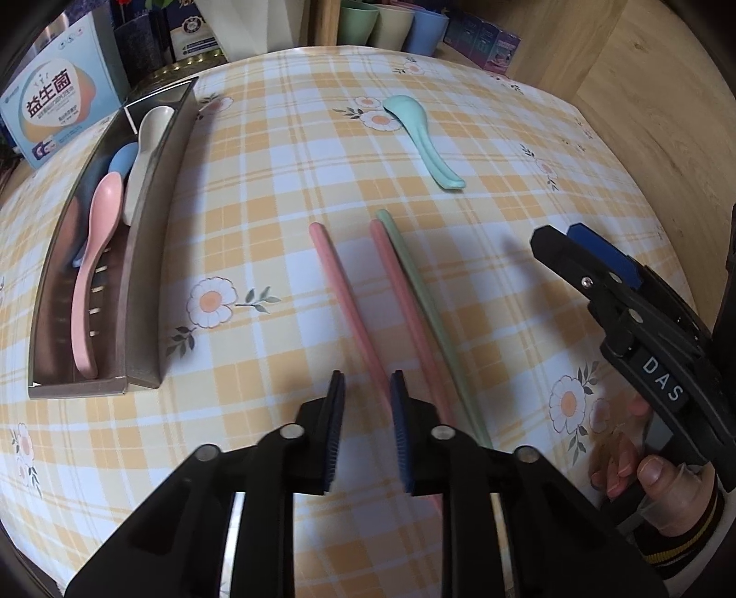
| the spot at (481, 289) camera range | 16.5 cm. |
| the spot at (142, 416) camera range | 11.0 cm. |
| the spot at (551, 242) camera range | 11.3 cm. |
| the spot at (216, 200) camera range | 16.5 cm. |
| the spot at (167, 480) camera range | 5.0 cm. |
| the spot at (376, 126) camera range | 21.4 cm. |
